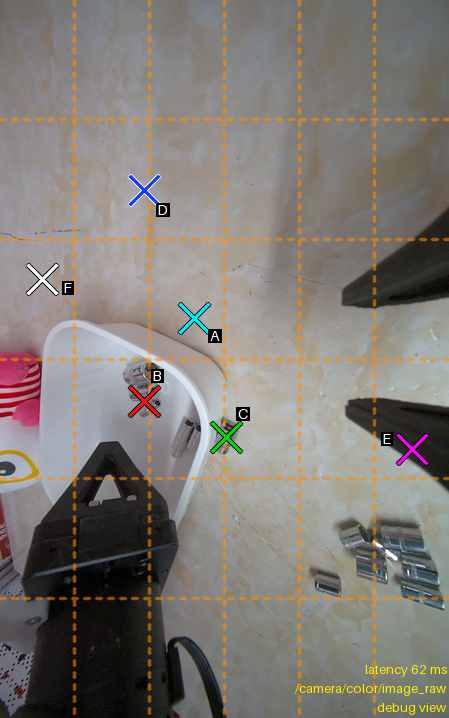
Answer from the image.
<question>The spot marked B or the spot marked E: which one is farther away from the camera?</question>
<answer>Farther: the spot marked B</answer>
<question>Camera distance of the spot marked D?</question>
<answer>It's roughly 8.8 inches from the lens.</answer>
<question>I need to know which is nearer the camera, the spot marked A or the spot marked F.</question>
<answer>Should be the spot marked A.</answer>
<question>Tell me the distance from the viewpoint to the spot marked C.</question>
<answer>I'd estimate 9.3 inches.</answer>
